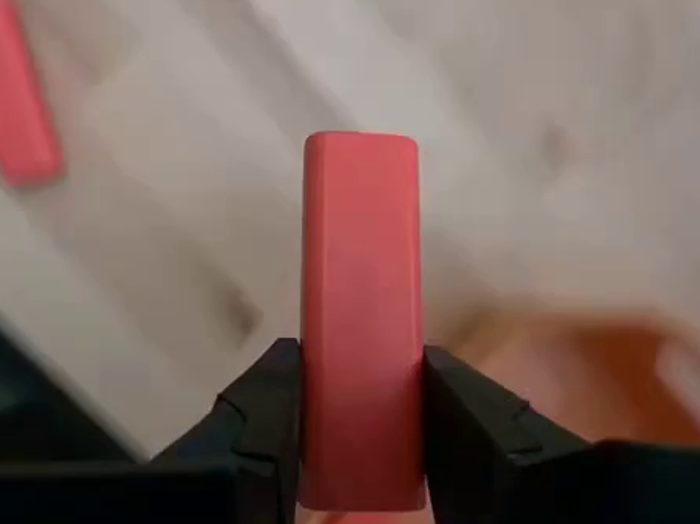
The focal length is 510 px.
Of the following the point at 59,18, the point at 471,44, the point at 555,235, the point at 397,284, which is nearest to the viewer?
the point at 397,284

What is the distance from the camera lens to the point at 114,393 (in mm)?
240

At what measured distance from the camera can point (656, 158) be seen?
0.908 feet

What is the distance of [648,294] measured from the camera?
28.6cm

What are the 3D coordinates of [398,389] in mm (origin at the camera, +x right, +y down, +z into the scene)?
(9, 23, 94)

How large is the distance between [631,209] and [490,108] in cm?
9.3

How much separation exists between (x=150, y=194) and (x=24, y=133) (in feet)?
0.190

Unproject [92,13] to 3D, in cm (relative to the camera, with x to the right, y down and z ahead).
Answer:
(-11.4, -11.0, 21.8)

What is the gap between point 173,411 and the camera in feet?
0.809

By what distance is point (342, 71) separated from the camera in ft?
0.793

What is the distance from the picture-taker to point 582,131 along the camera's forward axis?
0.268 meters

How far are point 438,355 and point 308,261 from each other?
0.031 metres

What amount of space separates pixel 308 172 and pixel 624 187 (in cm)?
22.7

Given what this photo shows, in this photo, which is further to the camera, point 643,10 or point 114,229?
point 643,10

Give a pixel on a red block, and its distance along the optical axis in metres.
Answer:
(361, 284), 0.099 metres

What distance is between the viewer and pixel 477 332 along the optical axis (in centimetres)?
25.9

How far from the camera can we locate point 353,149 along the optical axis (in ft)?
0.344

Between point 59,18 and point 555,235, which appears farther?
point 555,235
